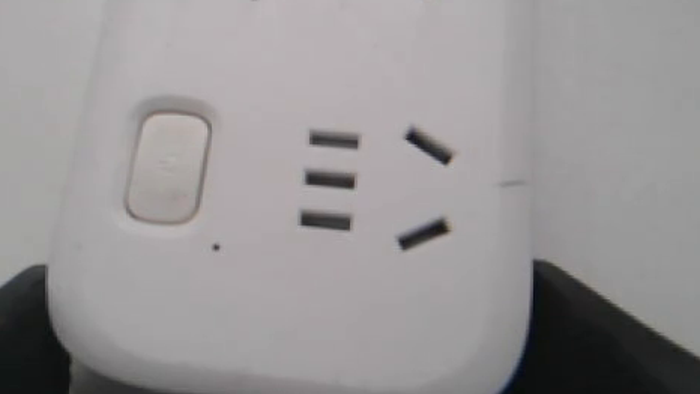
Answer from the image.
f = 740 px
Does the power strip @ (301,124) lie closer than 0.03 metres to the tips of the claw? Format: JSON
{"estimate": false}
